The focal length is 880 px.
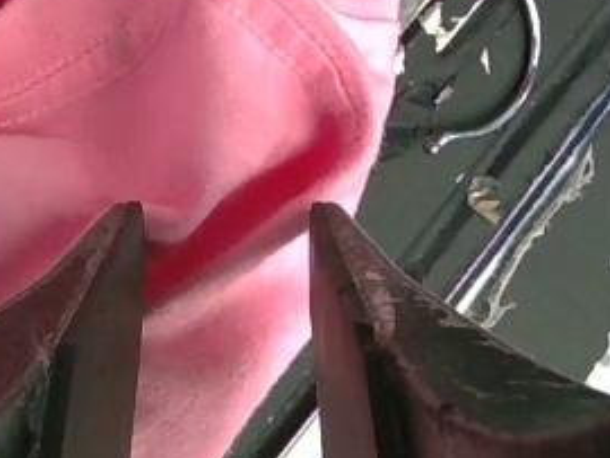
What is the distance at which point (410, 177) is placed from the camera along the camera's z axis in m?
0.23

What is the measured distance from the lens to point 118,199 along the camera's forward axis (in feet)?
0.50

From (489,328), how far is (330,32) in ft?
0.41

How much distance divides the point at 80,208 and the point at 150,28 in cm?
3.4

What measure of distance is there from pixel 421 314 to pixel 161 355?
2.55 inches

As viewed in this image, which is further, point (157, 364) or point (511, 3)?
point (511, 3)

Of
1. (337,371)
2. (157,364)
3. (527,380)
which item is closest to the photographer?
(527,380)

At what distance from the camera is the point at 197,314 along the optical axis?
15.2 centimetres

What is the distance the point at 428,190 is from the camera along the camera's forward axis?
23.7cm

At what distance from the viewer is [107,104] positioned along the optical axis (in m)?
0.15

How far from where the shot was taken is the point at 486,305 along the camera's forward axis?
0.25 meters

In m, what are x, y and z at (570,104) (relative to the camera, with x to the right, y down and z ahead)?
(0.075, -0.035, 0.252)

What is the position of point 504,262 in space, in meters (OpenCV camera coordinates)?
(0.054, 0.009, 0.250)

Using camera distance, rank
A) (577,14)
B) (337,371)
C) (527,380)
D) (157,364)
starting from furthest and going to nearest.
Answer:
(577,14), (157,364), (337,371), (527,380)

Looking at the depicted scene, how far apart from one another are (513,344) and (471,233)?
0.04 m

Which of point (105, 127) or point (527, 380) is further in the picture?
point (105, 127)

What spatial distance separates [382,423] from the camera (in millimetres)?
77

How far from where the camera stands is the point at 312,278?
13.6 centimetres

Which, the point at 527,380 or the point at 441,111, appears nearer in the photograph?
the point at 527,380

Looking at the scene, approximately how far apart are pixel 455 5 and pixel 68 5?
114mm

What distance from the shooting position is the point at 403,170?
9.17 inches

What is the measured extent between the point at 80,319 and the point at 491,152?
169 mm

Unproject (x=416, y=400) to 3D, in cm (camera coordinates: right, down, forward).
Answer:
(0.9, 1.4, 7.5)
